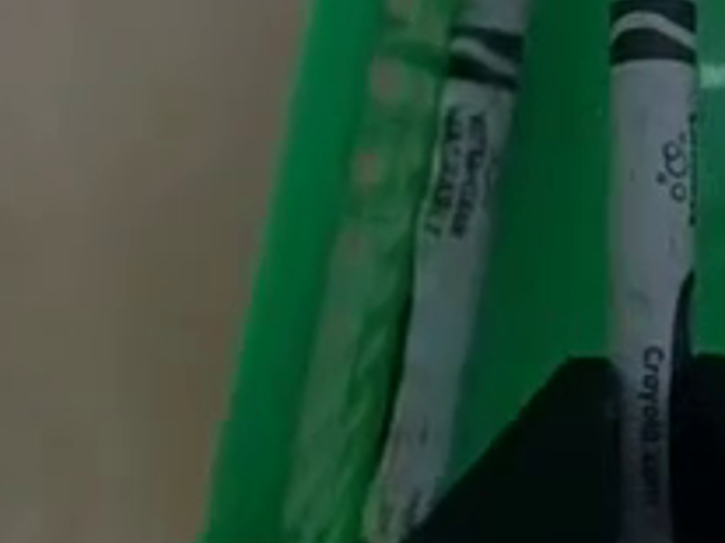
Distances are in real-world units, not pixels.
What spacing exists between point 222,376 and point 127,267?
0.02 meters

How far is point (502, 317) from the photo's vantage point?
0.14 m

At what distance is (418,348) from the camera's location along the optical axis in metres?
0.13

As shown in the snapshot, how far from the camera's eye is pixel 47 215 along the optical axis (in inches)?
5.34

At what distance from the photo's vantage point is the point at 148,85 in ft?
0.44

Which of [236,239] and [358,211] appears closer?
[358,211]

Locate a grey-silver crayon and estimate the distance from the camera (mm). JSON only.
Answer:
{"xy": [649, 211], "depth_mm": 102}

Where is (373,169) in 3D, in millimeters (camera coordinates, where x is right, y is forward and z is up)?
(1, 93, 8)

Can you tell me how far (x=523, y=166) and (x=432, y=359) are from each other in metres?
0.03

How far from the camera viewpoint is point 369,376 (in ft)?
0.39

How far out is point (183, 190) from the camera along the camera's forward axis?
0.14 metres

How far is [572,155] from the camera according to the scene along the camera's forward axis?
132mm

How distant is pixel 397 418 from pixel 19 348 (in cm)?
4.4

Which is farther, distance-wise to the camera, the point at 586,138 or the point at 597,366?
the point at 586,138

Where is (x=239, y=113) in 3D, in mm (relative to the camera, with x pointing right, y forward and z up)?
(-14, 134, 18)

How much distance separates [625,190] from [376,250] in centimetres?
2.4

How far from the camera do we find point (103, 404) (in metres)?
0.14
